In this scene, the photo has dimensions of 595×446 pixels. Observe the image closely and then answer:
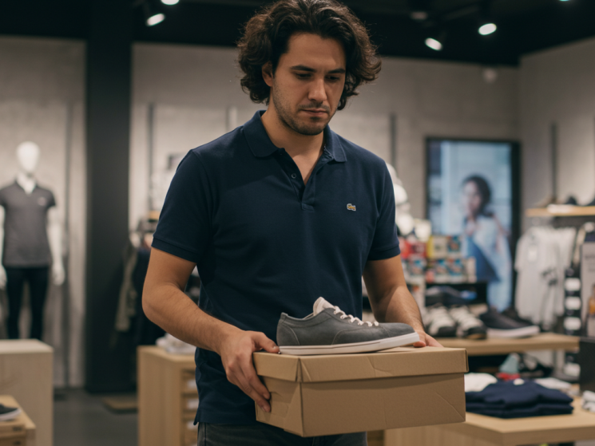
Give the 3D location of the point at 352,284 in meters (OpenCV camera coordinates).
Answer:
(0.11, 0.12, 1.55)

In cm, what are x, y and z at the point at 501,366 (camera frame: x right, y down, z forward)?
(113, 79, 431)

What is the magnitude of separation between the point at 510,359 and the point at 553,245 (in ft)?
13.9

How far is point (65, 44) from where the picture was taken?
7884 millimetres

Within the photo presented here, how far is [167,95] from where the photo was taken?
8184mm

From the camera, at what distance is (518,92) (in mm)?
9778

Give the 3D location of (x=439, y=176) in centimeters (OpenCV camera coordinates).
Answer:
(166, -54, 916)

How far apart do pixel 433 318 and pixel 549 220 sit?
4.75 m

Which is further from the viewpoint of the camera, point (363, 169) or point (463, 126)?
point (463, 126)

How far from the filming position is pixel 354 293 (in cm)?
156

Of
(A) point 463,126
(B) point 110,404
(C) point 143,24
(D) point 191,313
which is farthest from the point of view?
(A) point 463,126

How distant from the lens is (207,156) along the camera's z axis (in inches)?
59.2

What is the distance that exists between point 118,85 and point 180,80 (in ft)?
2.82

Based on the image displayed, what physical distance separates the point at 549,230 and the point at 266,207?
24.4 ft

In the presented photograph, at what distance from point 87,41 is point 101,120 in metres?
0.92

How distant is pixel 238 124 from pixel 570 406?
18.9 feet

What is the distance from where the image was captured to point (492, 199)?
941cm

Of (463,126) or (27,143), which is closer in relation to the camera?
(27,143)

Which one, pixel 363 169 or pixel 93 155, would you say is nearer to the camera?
pixel 363 169

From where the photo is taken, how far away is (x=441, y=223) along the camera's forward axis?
30.0 feet

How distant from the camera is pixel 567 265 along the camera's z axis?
8004mm

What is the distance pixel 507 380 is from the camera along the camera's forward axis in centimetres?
315

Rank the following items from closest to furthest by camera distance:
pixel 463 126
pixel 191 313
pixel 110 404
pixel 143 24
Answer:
pixel 191 313 < pixel 110 404 < pixel 143 24 < pixel 463 126
